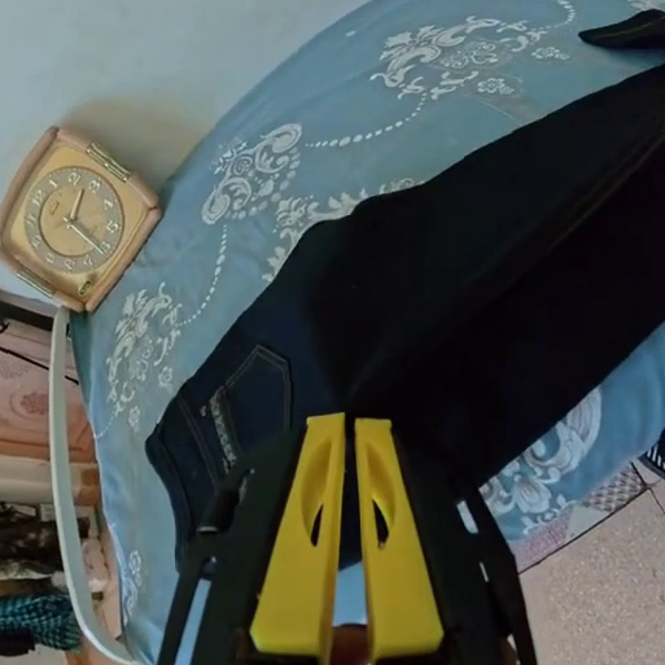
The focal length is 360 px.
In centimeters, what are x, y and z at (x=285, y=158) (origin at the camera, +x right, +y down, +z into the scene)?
(-7.1, -27.0, 54.1)

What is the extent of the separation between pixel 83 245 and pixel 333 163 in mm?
616

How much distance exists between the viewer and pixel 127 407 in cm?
55.7

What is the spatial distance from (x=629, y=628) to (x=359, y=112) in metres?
0.978

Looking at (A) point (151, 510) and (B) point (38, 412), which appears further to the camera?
(B) point (38, 412)

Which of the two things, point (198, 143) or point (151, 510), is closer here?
point (151, 510)

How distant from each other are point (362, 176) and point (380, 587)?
1.450ft

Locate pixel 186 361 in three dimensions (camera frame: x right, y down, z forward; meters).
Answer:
(-0.207, 0.033, 0.495)

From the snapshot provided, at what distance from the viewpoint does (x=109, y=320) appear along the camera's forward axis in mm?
720

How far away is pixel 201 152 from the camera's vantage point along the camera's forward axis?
2.434 ft

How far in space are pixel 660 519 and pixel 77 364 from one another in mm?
1256

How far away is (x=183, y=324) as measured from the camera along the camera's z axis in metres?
0.531

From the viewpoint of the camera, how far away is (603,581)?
1.450ft

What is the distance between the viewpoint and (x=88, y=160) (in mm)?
636

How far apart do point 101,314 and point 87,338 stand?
68 millimetres

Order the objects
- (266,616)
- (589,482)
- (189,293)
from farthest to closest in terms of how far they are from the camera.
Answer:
(189,293)
(589,482)
(266,616)

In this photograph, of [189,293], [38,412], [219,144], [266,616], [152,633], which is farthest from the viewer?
[38,412]

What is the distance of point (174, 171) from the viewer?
2.597 feet

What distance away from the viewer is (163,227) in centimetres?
70.4

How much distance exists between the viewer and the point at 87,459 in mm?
1457

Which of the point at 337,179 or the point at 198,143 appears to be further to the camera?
the point at 198,143

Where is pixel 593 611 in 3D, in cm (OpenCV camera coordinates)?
(49.3, 47.5, 42.3)

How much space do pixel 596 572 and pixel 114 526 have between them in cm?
87.4
